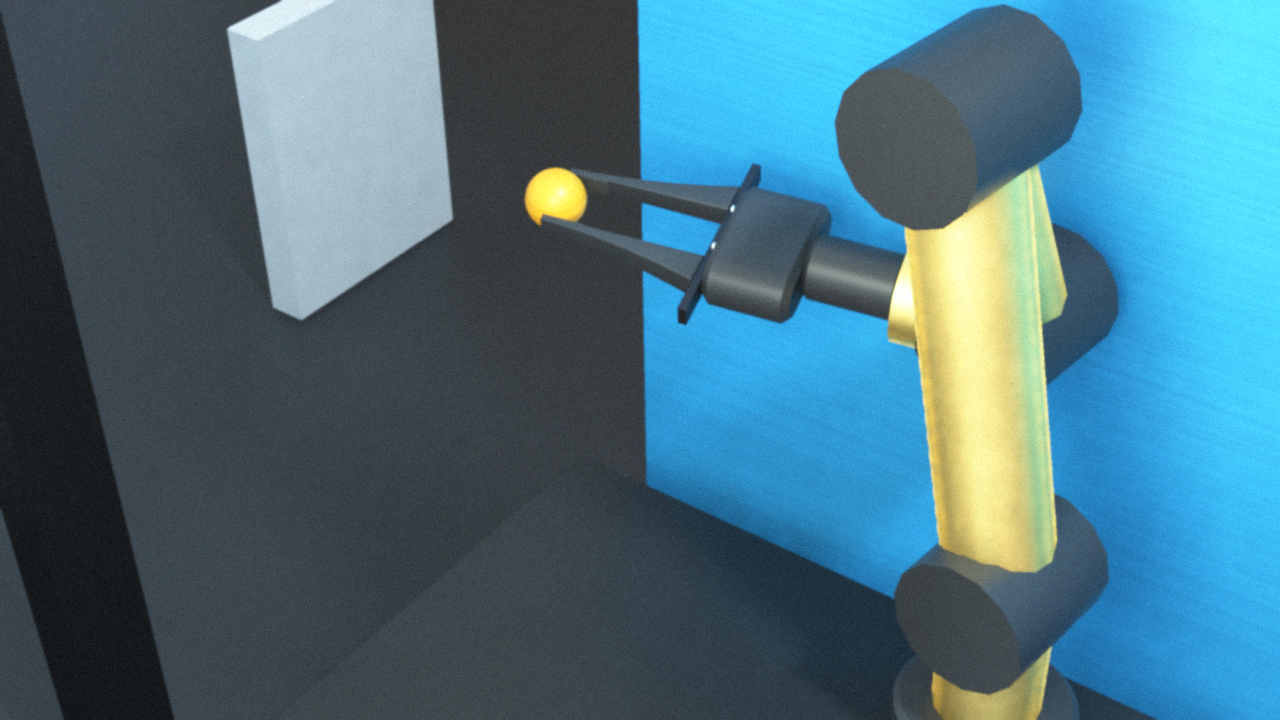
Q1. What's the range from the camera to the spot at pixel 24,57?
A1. 379.2 cm.

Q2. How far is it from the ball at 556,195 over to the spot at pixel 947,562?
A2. 34.6 cm.

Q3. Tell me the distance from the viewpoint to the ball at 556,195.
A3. 115.1 cm.

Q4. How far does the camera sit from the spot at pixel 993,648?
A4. 100.2 cm.

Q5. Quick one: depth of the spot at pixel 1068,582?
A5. 101.6 cm.

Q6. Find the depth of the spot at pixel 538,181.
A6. 115.8 cm.

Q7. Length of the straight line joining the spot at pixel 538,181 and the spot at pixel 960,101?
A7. 37.6 cm.

